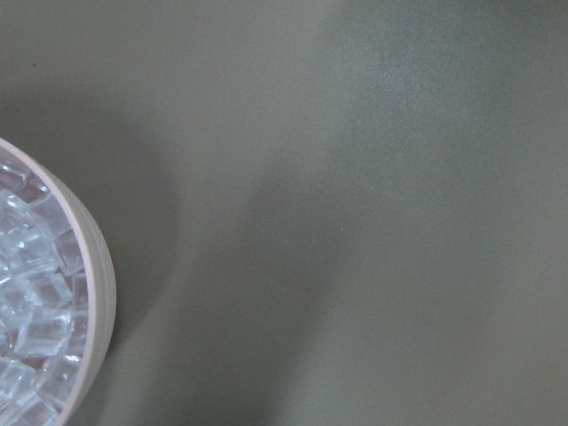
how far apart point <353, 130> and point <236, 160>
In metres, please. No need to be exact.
0.09
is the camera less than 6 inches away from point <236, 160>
No.
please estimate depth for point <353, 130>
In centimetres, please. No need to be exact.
30
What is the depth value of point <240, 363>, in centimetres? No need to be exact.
29
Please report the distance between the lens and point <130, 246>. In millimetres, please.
297
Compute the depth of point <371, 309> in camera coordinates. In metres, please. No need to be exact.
0.29
